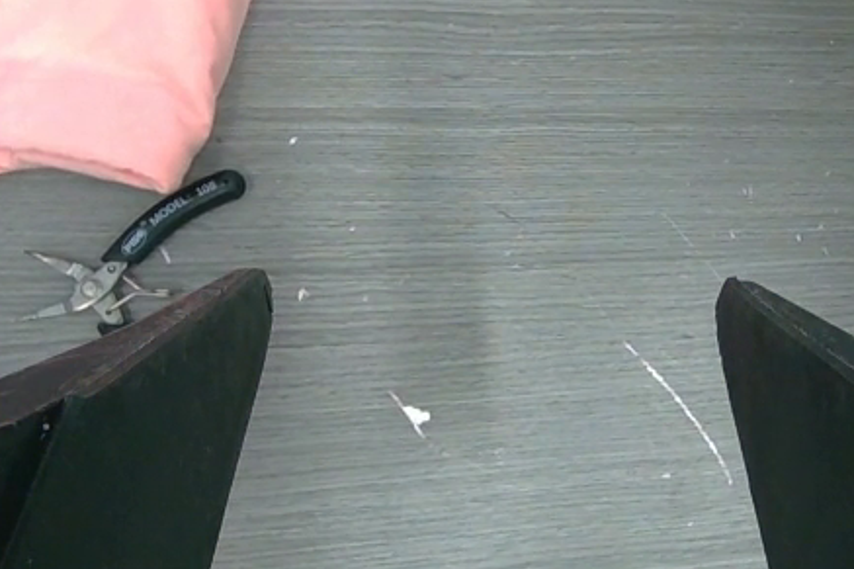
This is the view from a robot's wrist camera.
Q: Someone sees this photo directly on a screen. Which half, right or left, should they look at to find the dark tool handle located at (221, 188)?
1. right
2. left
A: 2. left
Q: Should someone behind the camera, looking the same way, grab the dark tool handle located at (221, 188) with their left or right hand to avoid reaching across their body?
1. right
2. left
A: 2. left
